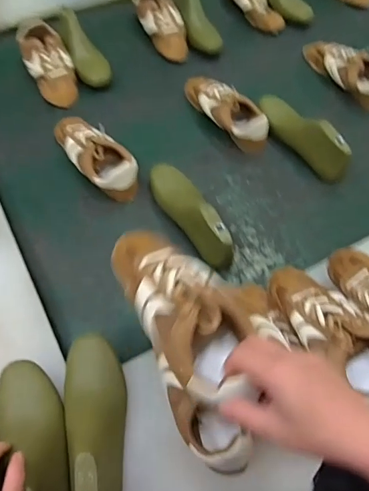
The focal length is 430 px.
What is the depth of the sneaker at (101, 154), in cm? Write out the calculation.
Edges: (56, 125), (137, 188)
Actual span across the view ≈ 19.1 cm
Apparent span = √((137 − 56)² + (188 − 125)²) = 103 px
Depth = focal length × actual span ÷ apparent span = 430 × 19.1 ÷ 103 = 79.7 cm
